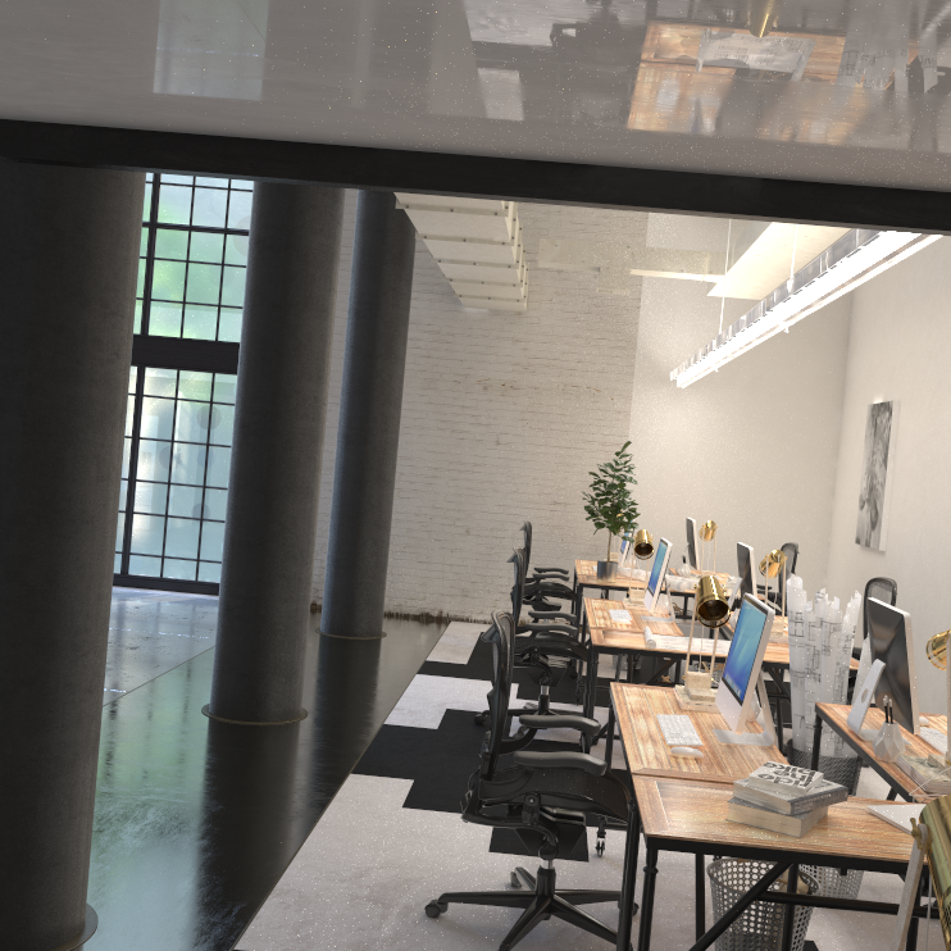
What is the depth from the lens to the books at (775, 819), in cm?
305.5
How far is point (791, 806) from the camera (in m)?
3.033
